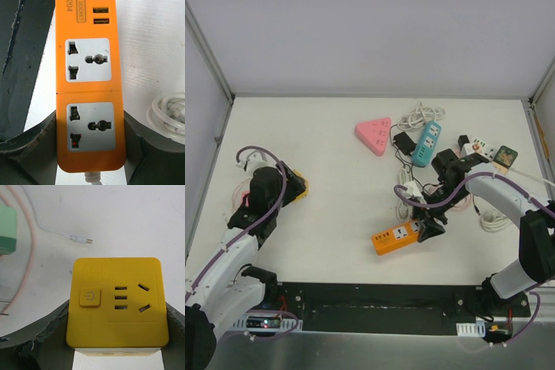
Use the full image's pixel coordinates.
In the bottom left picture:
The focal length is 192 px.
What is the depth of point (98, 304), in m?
0.112
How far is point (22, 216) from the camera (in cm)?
22.3
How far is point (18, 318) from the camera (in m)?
0.215
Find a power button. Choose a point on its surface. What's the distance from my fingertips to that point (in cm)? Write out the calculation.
Where the fingertips would meet: at (118, 304), depth ≈ 14.9 cm
Power button: at (90, 297), depth ≈ 11.3 cm
Forward = object depth − fingertip depth = 11.3 − 14.9 = -3.6 cm
Right of the fingertips ≈ -1.6 cm
Down from the fingertips ≈ -0.8 cm
Total distance = √(forward² + right² + down²) = √((-3.6)² + (-1.6)² + (-0.8)²) = 4.0 cm
